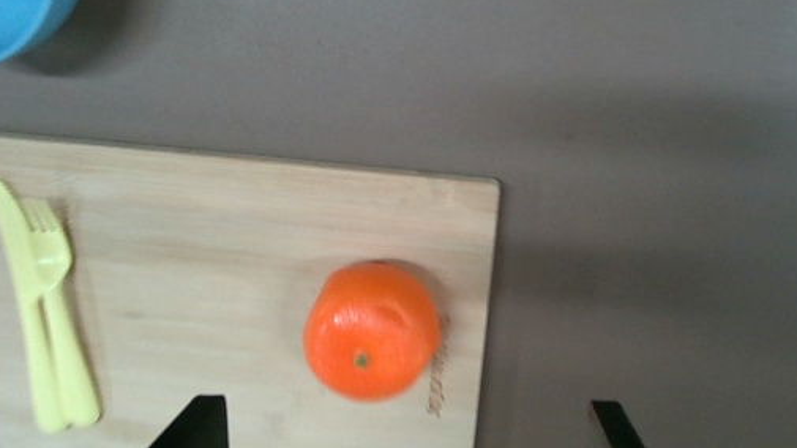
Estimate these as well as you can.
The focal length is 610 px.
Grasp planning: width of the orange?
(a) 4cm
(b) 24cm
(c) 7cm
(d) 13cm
(c) 7cm
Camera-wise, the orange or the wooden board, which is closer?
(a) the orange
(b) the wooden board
(a) the orange
